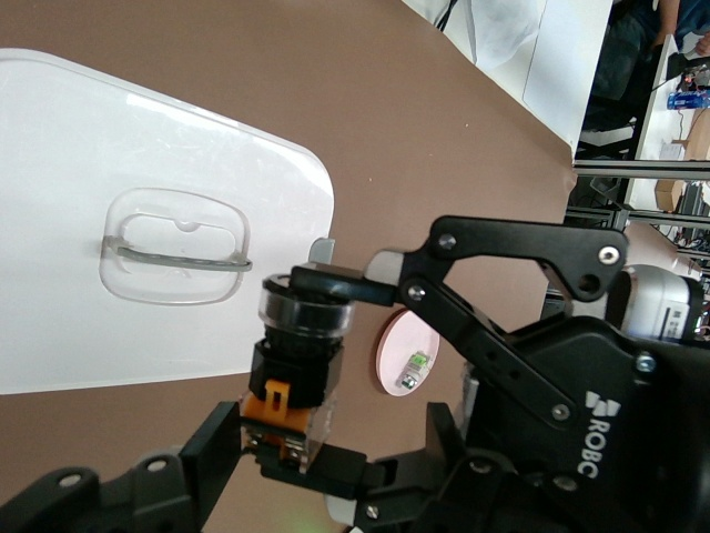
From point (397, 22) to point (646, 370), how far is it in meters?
0.684

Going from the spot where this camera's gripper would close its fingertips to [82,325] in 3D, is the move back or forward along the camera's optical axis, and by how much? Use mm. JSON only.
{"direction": "forward", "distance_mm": 155}

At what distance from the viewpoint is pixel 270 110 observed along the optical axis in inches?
21.84

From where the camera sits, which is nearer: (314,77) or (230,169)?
(230,169)

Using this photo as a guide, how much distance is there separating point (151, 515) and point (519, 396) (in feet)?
0.335

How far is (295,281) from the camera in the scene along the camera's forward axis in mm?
149

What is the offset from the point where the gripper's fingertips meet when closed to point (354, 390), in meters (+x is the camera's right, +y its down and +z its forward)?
(0.003, 0.153, 0.613)

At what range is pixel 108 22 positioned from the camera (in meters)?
0.419

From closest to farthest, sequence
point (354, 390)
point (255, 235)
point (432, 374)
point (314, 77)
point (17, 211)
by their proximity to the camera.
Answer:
point (17, 211)
point (255, 235)
point (314, 77)
point (354, 390)
point (432, 374)

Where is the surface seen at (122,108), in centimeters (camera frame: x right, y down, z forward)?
(-17.2, -11.9, 31.0)

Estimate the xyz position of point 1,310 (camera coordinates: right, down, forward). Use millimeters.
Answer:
(-238, 26, 285)

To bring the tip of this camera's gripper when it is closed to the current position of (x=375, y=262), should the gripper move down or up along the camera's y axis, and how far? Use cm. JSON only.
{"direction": "up", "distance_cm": 6.5}

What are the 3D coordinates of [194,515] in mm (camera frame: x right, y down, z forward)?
(-34, 51, 89)

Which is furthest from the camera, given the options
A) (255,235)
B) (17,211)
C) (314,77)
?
(314,77)

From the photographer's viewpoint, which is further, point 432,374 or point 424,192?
point 432,374

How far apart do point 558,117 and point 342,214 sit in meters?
0.773

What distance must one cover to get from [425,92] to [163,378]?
24.45 inches

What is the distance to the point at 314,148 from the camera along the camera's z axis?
61.2 cm

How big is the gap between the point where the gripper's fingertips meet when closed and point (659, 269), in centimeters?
14.9

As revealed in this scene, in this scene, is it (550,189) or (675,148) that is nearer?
(550,189)

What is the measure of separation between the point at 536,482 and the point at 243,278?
0.333m

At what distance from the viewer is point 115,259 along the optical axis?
32.6 cm

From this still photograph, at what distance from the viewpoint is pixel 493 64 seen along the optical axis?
869 millimetres

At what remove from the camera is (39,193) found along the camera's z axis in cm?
28.6

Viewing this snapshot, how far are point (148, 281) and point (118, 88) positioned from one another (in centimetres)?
14.5

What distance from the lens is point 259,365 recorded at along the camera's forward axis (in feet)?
0.466

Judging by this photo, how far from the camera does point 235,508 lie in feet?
2.138
